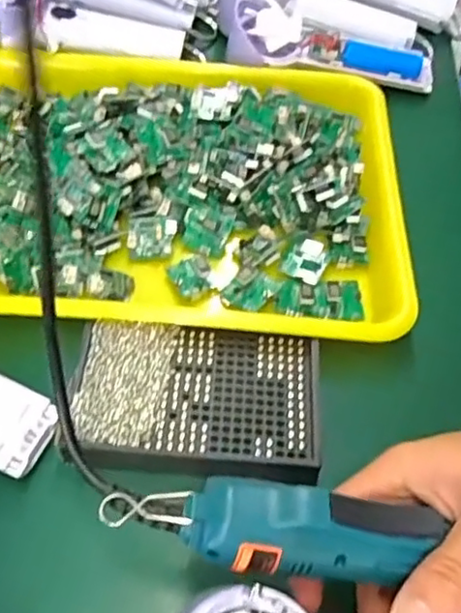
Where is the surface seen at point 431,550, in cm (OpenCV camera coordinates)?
(8.2, 9.9, 26.1)

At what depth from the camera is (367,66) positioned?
0.520m

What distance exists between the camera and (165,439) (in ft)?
1.113

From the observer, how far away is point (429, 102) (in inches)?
21.16

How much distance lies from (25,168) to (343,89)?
10.07 inches

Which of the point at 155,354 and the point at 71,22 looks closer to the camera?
the point at 155,354

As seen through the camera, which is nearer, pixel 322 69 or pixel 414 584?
pixel 414 584

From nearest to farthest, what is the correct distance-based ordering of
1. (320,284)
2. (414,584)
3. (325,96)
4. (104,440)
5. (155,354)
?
(414,584), (104,440), (155,354), (320,284), (325,96)

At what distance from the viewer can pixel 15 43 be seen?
492mm

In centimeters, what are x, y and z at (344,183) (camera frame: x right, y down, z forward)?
(7.9, -8.6, 43.7)

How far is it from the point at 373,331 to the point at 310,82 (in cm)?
23.4

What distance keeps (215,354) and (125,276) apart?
83 mm

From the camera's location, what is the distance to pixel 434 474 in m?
0.280

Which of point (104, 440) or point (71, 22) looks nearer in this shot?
point (104, 440)

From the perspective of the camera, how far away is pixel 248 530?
0.253m

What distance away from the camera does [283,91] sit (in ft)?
1.635

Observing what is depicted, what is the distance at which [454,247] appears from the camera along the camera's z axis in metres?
0.511

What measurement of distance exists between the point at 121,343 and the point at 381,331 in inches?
5.95

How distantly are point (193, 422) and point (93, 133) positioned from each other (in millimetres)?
201

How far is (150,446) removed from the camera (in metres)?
0.336

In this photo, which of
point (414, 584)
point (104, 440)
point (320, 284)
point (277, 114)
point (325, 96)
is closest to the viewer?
point (414, 584)

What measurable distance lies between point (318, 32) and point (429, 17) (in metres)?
0.125

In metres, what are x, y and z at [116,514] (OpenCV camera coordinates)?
(-0.048, 0.087, 0.263)
